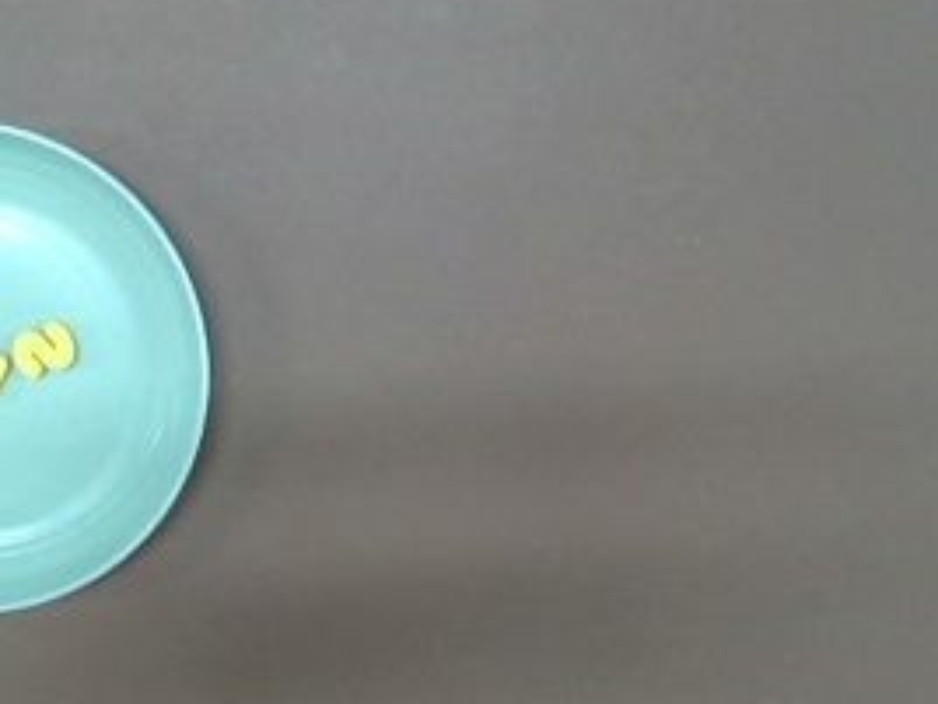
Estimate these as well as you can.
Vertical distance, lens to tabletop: 55.5cm
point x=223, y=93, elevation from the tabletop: 0.0cm
